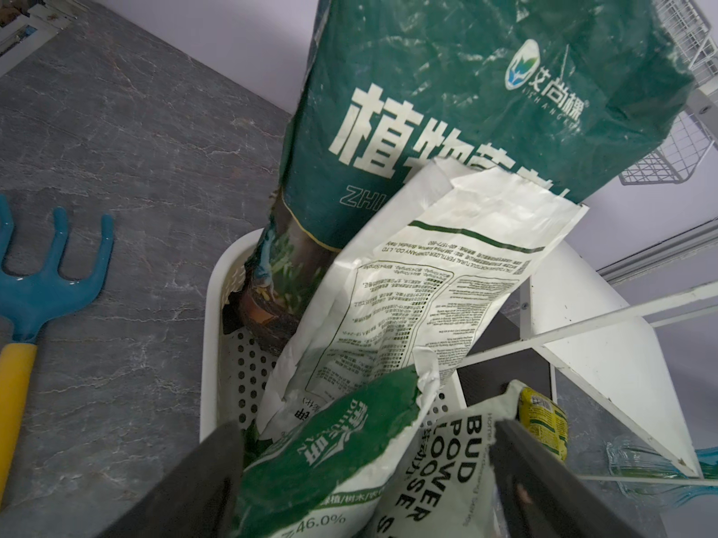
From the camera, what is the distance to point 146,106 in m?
0.366

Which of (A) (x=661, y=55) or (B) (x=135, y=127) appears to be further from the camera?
(B) (x=135, y=127)

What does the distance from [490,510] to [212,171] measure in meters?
0.402

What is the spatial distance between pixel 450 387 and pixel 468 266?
0.568ft

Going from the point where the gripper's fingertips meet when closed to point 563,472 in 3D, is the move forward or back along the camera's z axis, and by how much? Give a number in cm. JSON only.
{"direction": "back", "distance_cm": 2.5}

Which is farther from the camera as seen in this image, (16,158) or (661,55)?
(16,158)

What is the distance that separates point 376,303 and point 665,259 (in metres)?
0.783

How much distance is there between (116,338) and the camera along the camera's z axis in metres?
0.262

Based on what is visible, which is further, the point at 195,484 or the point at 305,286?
the point at 305,286

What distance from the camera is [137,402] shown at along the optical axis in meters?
0.252

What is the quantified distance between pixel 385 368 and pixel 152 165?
0.327 meters

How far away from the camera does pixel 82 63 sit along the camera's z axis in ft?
1.137

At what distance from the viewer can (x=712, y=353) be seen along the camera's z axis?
596 mm

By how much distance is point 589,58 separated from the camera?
136 millimetres

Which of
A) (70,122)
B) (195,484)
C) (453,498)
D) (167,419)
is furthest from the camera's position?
(70,122)

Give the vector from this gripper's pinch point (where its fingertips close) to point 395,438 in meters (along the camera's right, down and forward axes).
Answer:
(0.016, 0.028, 0.053)

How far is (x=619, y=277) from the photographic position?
695 mm

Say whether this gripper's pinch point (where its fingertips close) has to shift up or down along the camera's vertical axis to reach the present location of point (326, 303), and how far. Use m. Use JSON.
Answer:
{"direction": "up", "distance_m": 0.032}

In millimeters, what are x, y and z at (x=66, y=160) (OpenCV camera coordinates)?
(-284, -99, 297)

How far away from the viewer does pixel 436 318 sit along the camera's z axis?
0.225m

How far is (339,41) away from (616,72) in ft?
0.451

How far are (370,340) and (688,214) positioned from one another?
75.6cm

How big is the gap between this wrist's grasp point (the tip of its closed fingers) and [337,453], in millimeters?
69

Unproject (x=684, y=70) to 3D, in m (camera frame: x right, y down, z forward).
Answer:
(0.153, -0.088, 0.138)

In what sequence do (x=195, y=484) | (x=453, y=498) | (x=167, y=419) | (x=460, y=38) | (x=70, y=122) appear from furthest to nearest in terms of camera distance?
(x=70, y=122), (x=167, y=419), (x=453, y=498), (x=460, y=38), (x=195, y=484)

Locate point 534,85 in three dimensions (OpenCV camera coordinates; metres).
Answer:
(0.081, -0.079, 0.136)

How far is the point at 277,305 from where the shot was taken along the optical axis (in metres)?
0.221
